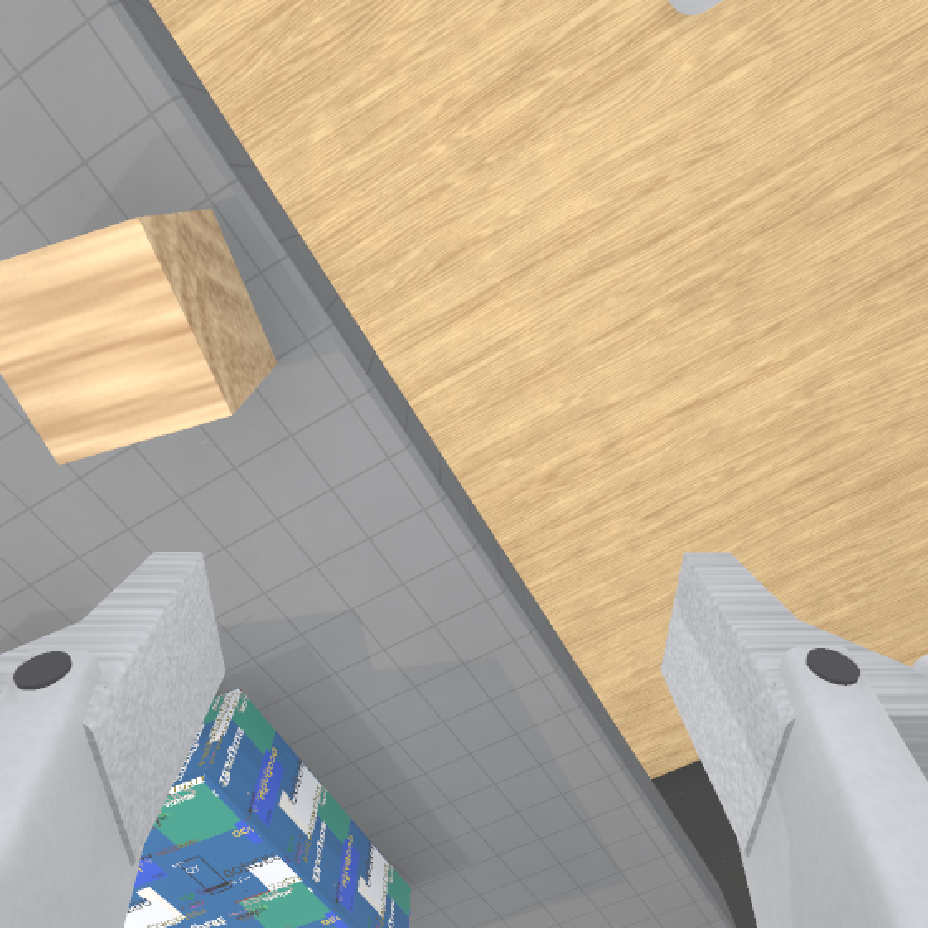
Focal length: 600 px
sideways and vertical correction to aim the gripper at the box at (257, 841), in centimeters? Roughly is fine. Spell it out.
left: six centimetres, down: fourteen centimetres
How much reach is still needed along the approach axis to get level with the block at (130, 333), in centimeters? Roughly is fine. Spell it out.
five centimetres
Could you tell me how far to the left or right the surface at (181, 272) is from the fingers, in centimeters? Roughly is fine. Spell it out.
left: five centimetres
